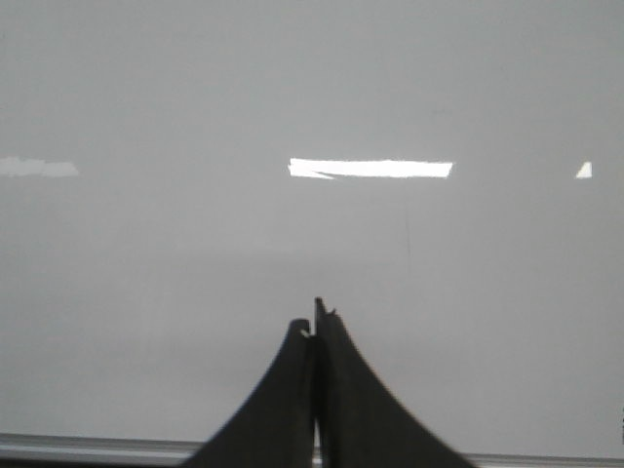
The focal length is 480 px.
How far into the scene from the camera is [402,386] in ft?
1.099

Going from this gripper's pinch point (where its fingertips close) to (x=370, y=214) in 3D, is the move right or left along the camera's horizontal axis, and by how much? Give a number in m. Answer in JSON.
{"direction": "right", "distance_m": 0.042}

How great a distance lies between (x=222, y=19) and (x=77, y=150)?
0.149 m

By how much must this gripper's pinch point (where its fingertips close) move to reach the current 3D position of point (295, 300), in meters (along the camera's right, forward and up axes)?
(-0.012, 0.230, -0.024)

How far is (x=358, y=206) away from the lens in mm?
350

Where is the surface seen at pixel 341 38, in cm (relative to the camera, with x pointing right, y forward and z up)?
(2.4, 36.0, 13.7)

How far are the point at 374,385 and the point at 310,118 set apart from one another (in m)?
0.295

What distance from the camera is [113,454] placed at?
0.351 m

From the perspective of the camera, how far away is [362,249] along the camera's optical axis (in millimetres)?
346

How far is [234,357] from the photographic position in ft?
1.133

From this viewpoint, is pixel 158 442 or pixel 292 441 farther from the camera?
pixel 158 442

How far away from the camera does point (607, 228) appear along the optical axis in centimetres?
33.7

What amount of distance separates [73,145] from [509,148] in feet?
1.063

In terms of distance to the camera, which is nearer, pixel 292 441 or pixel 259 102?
pixel 292 441

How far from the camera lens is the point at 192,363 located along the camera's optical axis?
348 mm

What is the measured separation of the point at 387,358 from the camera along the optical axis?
337 millimetres

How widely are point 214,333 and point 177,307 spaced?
0.108 feet

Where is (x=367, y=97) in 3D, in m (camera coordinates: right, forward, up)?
(0.043, 0.356, 0.092)

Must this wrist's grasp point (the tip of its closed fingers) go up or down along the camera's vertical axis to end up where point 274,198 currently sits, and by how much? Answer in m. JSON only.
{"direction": "up", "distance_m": 0.050}

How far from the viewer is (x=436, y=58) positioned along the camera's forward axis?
0.356 metres

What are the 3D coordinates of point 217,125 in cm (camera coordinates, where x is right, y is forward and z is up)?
(-6.9, 36.3, 7.4)

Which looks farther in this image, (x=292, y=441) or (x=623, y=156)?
(x=623, y=156)

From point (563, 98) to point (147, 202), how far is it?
1.030ft

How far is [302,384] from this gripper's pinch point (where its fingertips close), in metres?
0.034

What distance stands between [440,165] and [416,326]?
0.116m
